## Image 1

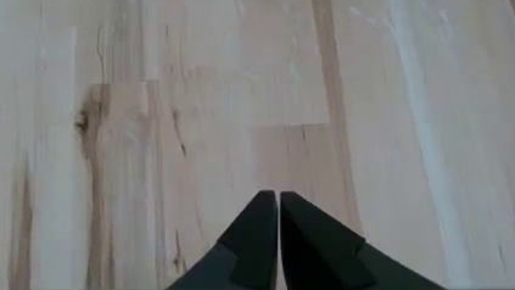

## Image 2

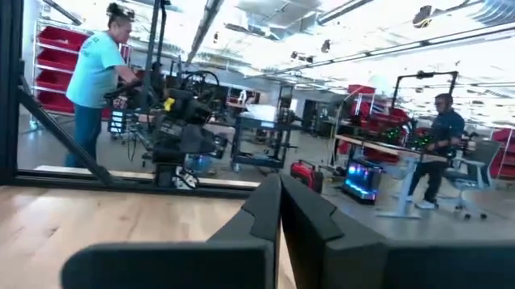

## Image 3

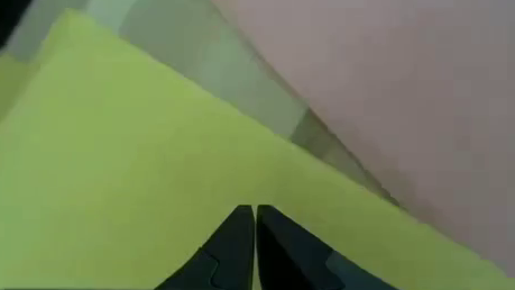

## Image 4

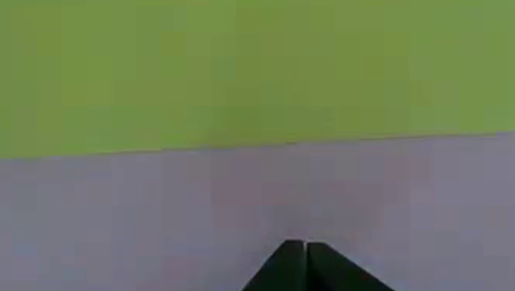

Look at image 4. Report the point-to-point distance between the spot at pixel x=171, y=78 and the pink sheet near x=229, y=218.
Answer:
3.6 cm
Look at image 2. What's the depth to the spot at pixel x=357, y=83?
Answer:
496.3 cm
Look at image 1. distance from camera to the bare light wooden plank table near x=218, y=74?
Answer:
21.2 cm
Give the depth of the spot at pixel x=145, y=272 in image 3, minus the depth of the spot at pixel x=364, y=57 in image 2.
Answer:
-462.1 cm
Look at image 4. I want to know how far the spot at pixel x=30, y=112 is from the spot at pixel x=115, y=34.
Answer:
2.7 cm
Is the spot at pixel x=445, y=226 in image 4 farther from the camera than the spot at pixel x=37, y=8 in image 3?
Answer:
no
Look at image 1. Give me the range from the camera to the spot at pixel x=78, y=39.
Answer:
21.1 cm
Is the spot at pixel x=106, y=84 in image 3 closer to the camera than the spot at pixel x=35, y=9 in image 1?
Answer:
yes
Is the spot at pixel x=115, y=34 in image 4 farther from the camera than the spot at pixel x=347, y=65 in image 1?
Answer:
no
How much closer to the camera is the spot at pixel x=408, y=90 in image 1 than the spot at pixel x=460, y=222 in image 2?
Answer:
334.2 cm
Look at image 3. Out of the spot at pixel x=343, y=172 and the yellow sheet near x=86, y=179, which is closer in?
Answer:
the spot at pixel x=343, y=172
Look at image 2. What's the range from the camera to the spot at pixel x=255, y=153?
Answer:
384.6 cm
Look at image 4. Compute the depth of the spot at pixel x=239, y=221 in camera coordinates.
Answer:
11.2 cm
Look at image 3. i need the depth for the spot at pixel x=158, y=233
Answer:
13.4 cm
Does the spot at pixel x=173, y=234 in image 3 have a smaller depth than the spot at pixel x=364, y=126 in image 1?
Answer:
yes
